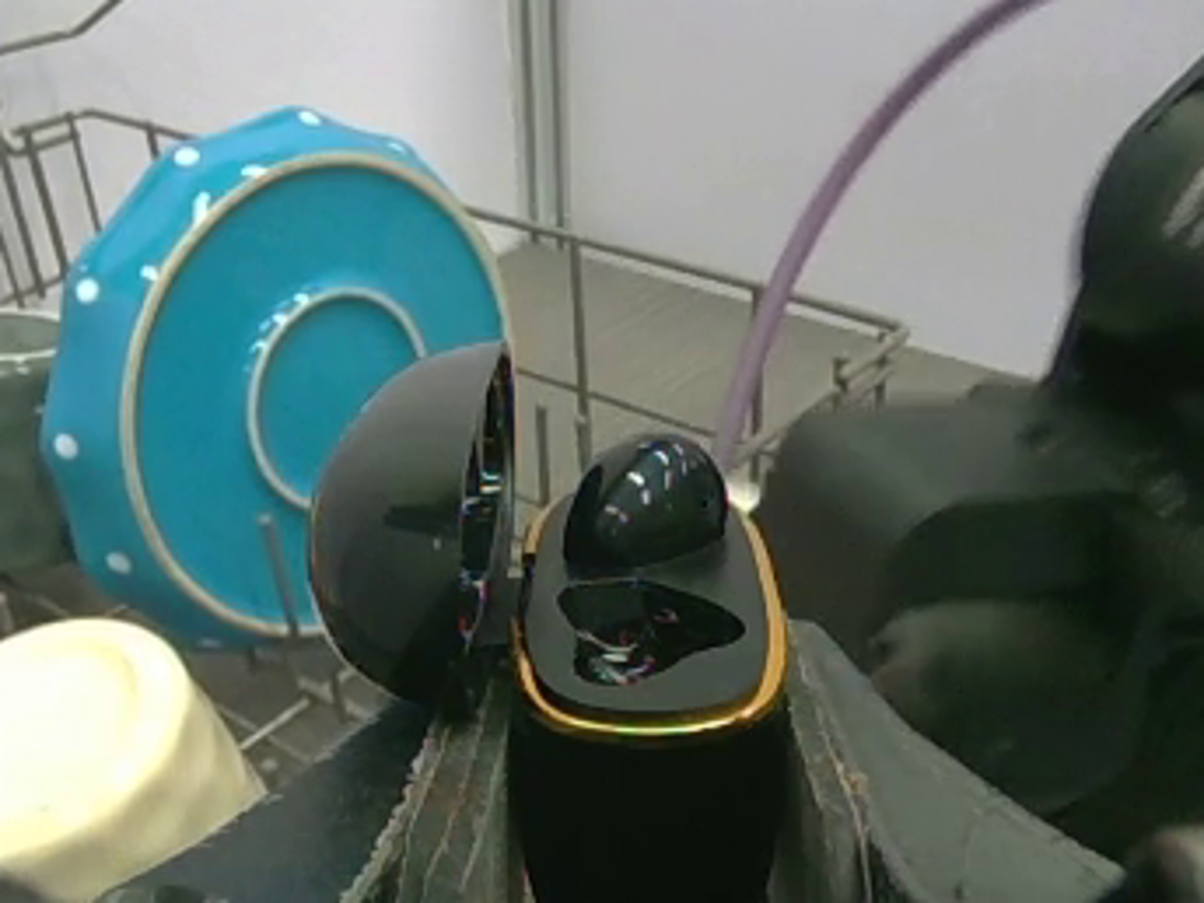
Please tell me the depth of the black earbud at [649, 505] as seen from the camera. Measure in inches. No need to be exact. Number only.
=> 5
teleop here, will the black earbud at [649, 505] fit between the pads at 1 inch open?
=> yes
